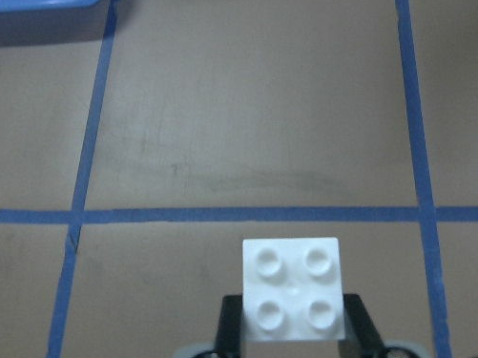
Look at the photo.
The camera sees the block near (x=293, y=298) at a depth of 14.1 centimetres.
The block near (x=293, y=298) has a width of 3.2 centimetres.
